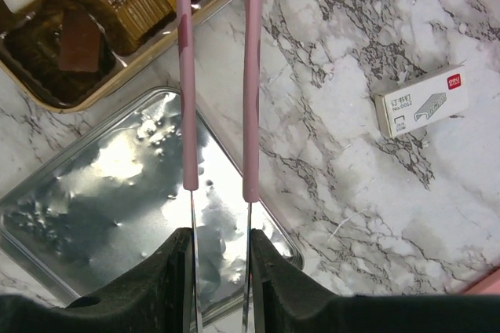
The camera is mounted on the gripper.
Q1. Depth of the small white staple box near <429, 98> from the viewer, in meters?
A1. 0.223 meters.

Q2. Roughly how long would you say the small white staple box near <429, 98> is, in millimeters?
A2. 58 millimeters.

